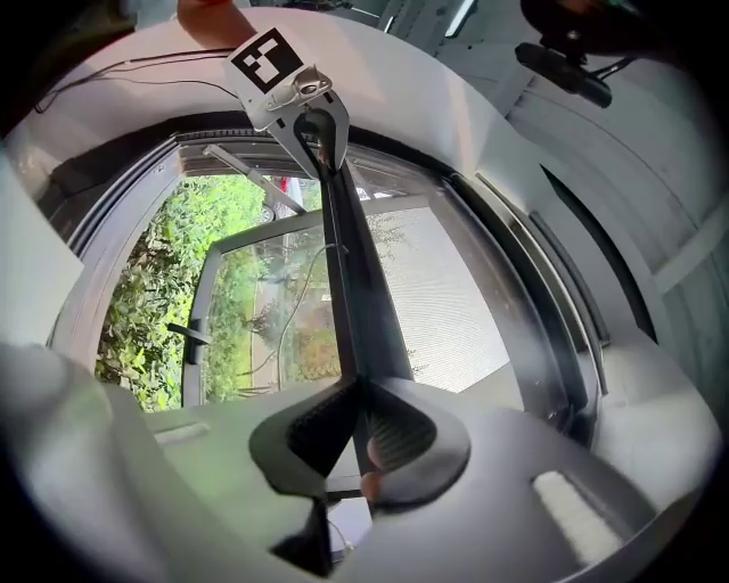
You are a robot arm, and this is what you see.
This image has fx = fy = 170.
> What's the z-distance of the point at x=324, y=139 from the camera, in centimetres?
About 18.8 cm
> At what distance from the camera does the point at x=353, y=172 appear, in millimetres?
About 409 mm
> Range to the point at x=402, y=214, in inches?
About 20.2 in
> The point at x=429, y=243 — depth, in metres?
About 0.456 m
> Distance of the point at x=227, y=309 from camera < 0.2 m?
Nope
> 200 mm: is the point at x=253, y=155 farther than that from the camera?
Yep
